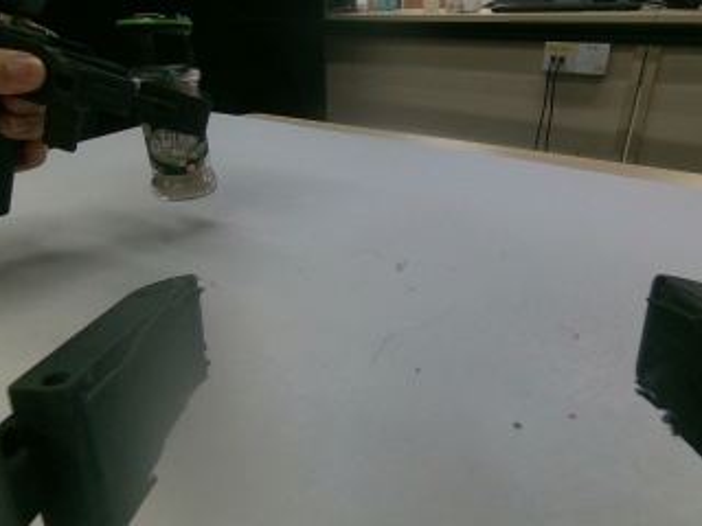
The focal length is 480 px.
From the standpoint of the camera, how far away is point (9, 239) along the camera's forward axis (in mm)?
336

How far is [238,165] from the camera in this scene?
0.457 m

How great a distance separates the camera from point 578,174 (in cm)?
39.5

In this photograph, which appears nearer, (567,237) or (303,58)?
(567,237)

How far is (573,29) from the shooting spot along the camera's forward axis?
4.225ft

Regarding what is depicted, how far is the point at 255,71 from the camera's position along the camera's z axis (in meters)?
1.211

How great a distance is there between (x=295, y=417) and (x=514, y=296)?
5.09 inches

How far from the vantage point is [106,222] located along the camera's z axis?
1.165 ft

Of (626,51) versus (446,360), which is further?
(626,51)

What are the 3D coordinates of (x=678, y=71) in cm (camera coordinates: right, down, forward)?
(86.9, -50.9, 120.7)

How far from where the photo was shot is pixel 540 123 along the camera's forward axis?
1434 mm

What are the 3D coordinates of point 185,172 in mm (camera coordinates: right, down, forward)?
(-105, -58, 309)

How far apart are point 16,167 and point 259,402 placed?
23.0cm

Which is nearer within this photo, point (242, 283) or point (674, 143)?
point (242, 283)

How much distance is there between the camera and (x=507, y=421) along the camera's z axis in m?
0.174

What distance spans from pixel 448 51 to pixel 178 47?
1.375 metres

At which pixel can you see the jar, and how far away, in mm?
(176, 141), 298 mm

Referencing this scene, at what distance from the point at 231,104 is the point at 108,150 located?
2.272 ft
